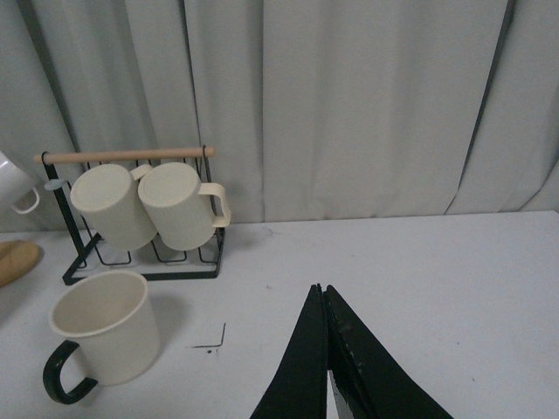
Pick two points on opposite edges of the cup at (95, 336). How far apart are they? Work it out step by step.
Actual size ≈ 11.3 cm
Opposite edges: (83, 279), (107, 385)
Apparent size = √((107 - 83)² + (385 - 279)²) = 109 px
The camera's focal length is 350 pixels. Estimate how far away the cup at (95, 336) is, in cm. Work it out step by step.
Distance = focal length × actual size / apparent size = 350 × 11.3 / 109 = 36.3 cm
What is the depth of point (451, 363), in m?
0.38
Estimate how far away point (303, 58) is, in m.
0.46
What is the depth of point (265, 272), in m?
0.52
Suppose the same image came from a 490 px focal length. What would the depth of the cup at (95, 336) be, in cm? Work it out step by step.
Distance = focal length × actual size / apparent size = 490 × 11.3 / 109 = 50.8 cm
